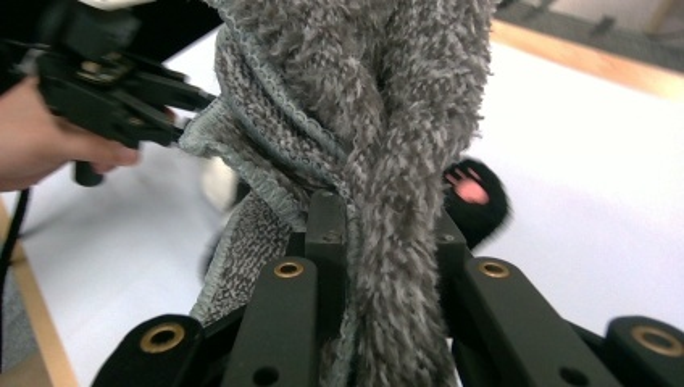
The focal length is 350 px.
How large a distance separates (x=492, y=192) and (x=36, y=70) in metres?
0.284

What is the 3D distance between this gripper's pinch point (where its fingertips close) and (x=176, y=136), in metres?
0.190

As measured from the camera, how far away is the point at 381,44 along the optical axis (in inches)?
3.96

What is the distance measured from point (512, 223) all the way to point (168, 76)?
302 millimetres

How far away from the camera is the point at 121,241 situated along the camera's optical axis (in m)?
0.334

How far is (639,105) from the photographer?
12.28 inches

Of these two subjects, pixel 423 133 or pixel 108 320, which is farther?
pixel 108 320

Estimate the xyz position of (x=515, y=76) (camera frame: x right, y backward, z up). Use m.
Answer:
(0.179, -0.358, 0.120)

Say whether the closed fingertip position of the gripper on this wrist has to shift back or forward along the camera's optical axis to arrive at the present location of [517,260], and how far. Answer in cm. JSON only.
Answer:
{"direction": "forward", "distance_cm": 14.4}

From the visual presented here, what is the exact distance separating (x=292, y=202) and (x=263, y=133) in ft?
0.073

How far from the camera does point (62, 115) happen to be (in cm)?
22.7

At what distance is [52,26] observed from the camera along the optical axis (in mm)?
212

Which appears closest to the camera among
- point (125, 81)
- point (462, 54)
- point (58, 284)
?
point (462, 54)

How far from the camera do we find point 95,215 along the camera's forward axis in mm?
359

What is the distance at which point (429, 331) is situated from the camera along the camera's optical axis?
0.226 feet

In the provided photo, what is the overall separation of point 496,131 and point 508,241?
0.111 meters

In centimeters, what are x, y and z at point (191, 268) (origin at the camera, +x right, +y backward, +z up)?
(-13.0, -30.3, -6.5)

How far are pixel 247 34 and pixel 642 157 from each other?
1.084 ft

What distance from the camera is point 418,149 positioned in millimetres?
82

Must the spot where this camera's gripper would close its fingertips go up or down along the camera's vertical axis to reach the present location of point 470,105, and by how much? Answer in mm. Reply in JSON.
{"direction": "up", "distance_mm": 28}

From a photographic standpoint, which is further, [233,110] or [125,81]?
[125,81]

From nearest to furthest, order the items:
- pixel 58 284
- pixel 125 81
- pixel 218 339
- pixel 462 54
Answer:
1. pixel 218 339
2. pixel 462 54
3. pixel 125 81
4. pixel 58 284

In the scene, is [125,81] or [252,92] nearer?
[252,92]

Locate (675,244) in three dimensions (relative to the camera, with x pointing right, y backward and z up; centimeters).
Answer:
(23.3, -24.3, -3.6)

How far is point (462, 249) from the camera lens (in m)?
0.077

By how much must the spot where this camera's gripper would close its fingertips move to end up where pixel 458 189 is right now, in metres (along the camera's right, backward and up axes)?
(0.050, -0.062, 0.008)

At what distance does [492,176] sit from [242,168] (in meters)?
0.131
